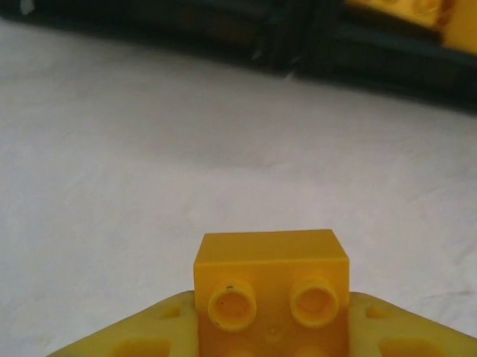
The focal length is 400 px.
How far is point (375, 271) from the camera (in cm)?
20.0
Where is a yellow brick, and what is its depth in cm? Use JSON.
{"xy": [272, 290], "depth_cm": 7.9}
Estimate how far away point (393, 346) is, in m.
0.07
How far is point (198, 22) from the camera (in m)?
0.15
